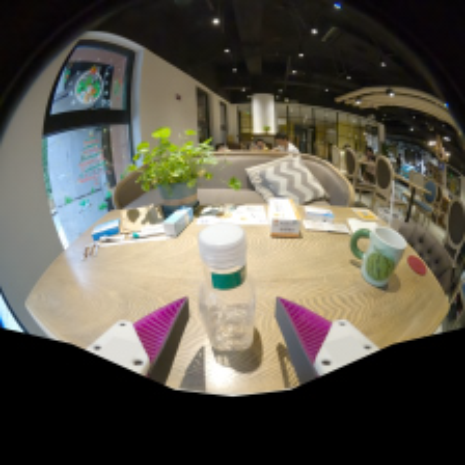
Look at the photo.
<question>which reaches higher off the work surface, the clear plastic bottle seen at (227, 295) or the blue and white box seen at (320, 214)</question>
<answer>the clear plastic bottle</answer>
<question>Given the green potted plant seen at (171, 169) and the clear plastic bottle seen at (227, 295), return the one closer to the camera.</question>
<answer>the clear plastic bottle</answer>
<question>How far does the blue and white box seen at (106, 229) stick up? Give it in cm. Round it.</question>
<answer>about 3 centimetres</answer>
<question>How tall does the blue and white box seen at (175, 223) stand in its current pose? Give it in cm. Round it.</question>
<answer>about 4 centimetres</answer>
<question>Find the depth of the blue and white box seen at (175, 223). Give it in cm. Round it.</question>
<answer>about 46 centimetres</answer>
